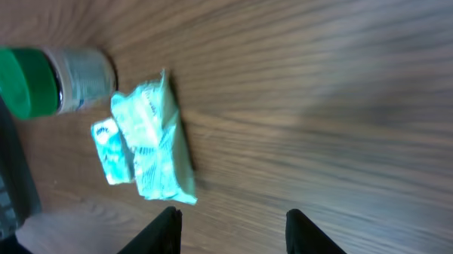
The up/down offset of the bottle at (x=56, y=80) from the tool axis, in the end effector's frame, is 0.021 m up.
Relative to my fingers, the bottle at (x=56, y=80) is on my left.
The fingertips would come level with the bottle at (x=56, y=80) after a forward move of 0.150 m.
